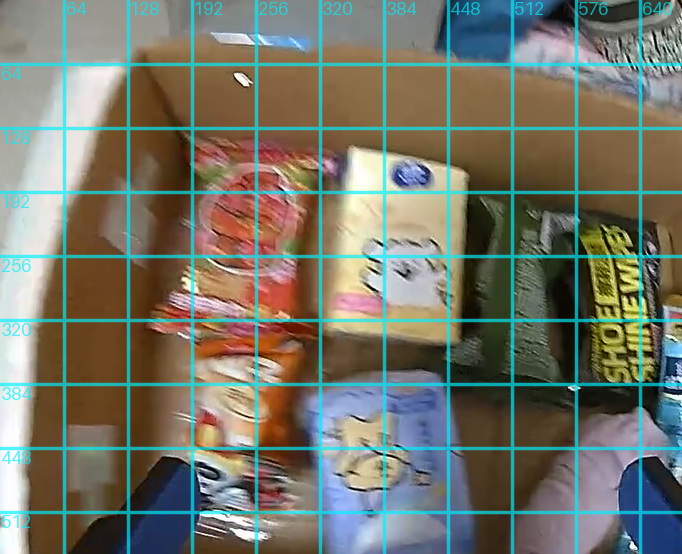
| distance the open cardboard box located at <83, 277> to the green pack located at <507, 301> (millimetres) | 184 |
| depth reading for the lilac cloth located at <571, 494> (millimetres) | 203 |
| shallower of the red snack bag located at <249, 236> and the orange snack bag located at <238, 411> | orange snack bag |
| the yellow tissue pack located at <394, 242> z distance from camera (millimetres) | 232 |
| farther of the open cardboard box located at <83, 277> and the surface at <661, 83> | surface at <661, 83> |
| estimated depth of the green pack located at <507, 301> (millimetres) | 223 |
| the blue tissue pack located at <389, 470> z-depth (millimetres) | 221 |
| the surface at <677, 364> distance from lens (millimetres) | 217 |
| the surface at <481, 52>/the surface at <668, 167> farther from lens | surface at <481, 52> |
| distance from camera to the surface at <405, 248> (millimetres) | 232 |
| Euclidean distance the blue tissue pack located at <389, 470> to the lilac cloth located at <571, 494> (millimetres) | 85 |
